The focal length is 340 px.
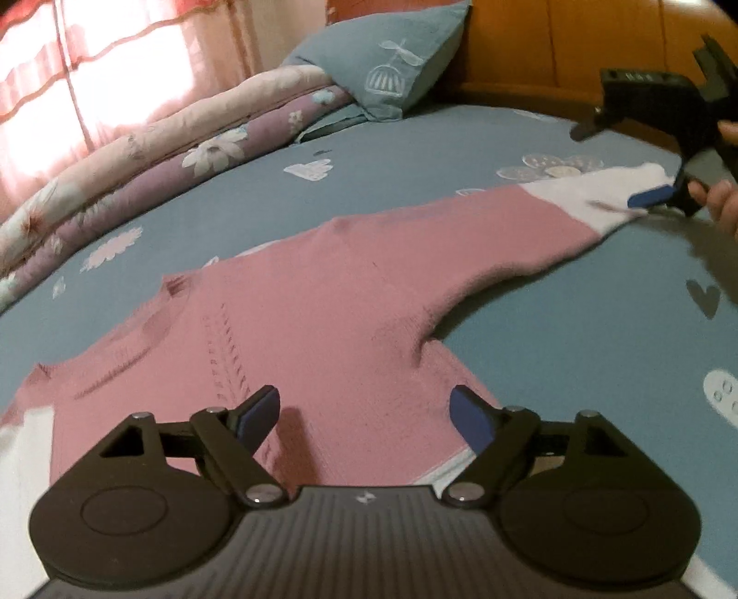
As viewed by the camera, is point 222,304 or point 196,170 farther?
point 196,170

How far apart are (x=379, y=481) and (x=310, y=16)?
7.338 ft

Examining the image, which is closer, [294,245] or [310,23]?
[294,245]

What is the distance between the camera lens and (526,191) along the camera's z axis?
300 millimetres

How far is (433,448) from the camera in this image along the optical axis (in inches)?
5.23

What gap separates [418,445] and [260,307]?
0.494 feet

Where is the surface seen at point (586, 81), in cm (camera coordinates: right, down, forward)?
(42.7, -44.1, 44.9)

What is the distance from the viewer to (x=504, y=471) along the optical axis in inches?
2.55

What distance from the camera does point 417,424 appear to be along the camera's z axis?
0.14 m

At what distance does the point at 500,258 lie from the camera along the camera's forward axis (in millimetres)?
219

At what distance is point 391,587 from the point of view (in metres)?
0.04

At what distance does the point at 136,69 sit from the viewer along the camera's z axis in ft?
4.37

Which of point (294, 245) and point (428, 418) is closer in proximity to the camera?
point (428, 418)

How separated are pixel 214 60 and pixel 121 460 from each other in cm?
239.0

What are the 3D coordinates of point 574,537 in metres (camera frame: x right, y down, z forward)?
(0.035, 0.039, 0.041)

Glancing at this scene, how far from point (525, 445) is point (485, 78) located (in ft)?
2.86

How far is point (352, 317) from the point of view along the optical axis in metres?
0.20

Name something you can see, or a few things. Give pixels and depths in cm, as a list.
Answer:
- pillow [392,69]: 65.3 cm
